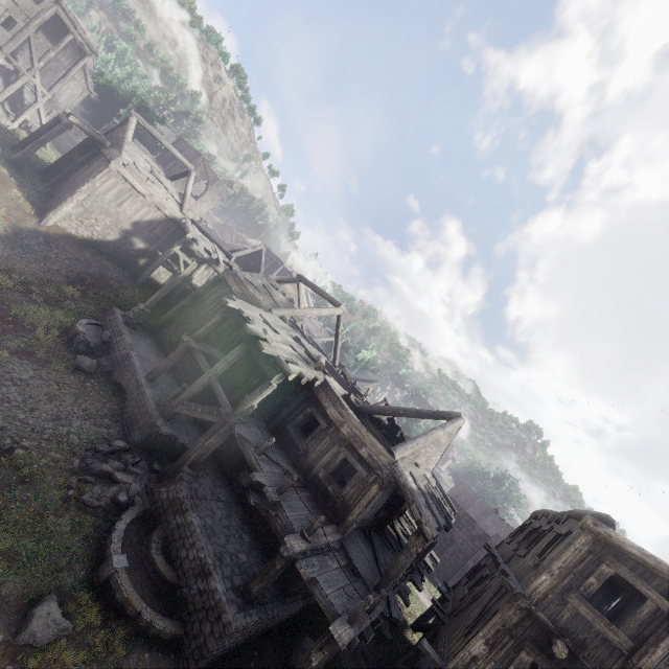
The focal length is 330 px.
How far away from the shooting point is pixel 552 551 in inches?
355

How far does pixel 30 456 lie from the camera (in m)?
9.98

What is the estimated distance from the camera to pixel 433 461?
55.7 feet

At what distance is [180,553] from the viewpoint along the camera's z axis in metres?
9.71

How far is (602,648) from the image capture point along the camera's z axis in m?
7.63

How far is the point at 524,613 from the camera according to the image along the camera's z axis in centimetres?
820

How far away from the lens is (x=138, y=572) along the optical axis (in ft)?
29.8

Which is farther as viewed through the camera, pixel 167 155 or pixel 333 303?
pixel 167 155

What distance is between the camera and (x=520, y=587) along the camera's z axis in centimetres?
855

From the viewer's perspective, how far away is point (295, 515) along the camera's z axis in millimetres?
10219

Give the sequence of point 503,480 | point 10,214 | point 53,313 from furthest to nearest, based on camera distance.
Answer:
point 503,480, point 10,214, point 53,313

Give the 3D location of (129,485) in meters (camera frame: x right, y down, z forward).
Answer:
(-6.70, 4.92, 10.91)

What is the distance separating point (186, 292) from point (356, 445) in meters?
19.9

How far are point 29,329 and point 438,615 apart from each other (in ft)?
63.1

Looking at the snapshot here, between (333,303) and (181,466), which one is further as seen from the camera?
(333,303)

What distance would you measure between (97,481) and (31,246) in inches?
618

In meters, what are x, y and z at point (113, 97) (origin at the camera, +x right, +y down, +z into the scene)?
(-25.47, -27.27, 38.53)

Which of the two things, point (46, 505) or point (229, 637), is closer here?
point (229, 637)

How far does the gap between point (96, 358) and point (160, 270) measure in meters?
11.3

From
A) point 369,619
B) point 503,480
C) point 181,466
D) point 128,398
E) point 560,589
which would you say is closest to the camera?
point 560,589

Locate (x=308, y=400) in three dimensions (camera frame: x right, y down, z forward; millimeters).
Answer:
(-1077, 2792, 14070)

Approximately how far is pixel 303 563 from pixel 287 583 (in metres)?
3.21

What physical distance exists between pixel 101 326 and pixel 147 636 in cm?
1412
